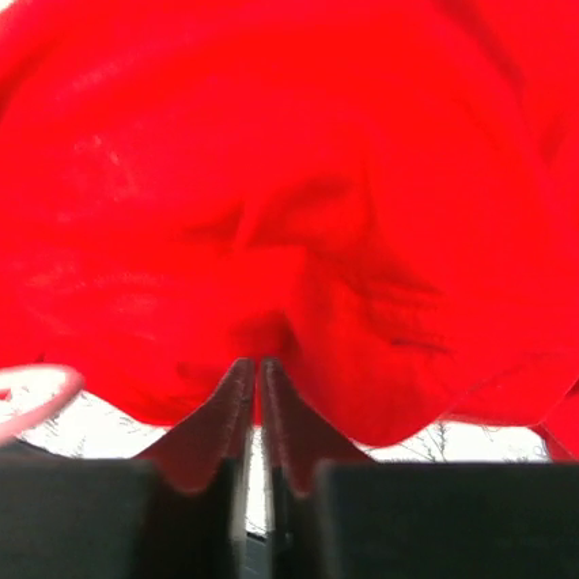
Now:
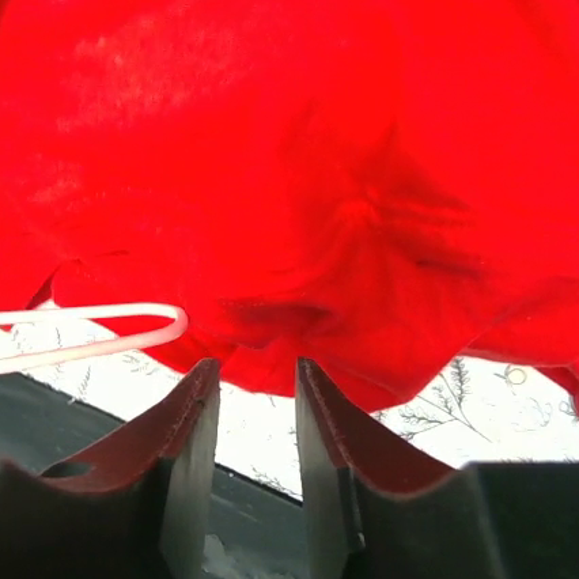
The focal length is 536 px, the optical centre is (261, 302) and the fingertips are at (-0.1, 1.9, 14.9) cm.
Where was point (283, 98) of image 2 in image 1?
[265, 193]
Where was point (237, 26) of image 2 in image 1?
[223, 129]
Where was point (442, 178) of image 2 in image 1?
[412, 267]
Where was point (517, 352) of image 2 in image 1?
[490, 416]
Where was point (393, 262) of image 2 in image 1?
[372, 339]
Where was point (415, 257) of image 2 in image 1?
[390, 337]
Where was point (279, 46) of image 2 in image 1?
[260, 148]
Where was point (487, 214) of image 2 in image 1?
[454, 299]
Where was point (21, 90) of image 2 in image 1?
[20, 185]
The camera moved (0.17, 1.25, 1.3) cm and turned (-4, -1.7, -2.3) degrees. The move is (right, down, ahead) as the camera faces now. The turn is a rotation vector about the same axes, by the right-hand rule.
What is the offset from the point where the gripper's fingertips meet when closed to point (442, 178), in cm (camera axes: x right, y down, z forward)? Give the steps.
In image 1: (412, 267)
Lens distortion: small
Corrected for the turn = (412, 267) rotated by (4, 1.7, 2.3) degrees = (432, 235)
Disparity in y = 235 − 178 = 57 px
Pixels from centre = 235 − 302 = -67 px
Depth = (focal length × move down − pixels from centre × move ahead) / disparity = (536 × 1.25 − (-67) × 1.3) / 57 = (670 − (-87.1)) / 57 = 757.1 / 57 = 13.3 cm
Right of the camera = (x − centre x) × depth / focal length = (442 − 261) × 13.3 / 536 = 4.5 cm
Down from the camera = (y − centre y) × depth / focal length = (178 − 302) × 13.3 / 536 = -3.1 cm
From the fingertips = (right, down, depth) − fingertips = (4.5, -3.1, 13.3) − (-0.1, 1.9, 14.9) = (4.6, -5.0, -1.6) cm
Would the fingertips close on that exact spot? no
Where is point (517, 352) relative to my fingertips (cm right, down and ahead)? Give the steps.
In image 1: (490, 416)
Lens distortion: small
Corrected for the turn = (490, 416) rotated by (4, 1.7, 2.3) degrees = (502, 388)
Disparity in y = 388 − 352 = 36 px
Pixels from centre = 388 − 302 = 86 px
Depth = (focal length × move down − pixels from centre × move ahead) / disparity = (536 × 1.25 − 86 × 1.3) / 36 = (670 − 111.8) / 36 = 558.2 / 36 = 15.5 cm
Right of the camera = (x − centre x) × depth / focal length = (517 − 261) × 15.5 / 536 = 7.4 cm
Down from the camera = (y − centre y) × depth / focal length = (352 − 302) × 15.5 / 536 = 1.4 cm
From the fingertips = (right, down, depth) − fingertips = (7.4, 1.4, 15.5) − (-0.1, 1.9, 14.9) = (7.5, -0.5, 0.6) cm
Would the fingertips close on that exact spot? no
